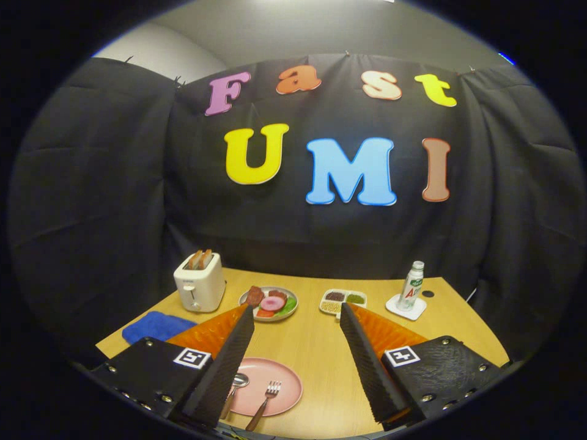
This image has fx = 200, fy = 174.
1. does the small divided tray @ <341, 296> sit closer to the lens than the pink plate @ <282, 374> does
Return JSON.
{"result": false}
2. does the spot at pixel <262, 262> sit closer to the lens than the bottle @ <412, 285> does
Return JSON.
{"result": false}
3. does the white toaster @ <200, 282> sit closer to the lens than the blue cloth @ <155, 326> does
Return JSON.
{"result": false}
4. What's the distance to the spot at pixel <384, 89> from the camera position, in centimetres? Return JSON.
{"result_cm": 61.2}
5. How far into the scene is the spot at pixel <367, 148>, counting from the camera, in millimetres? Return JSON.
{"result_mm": 697}
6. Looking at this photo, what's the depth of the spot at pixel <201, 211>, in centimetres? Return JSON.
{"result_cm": 91.3}
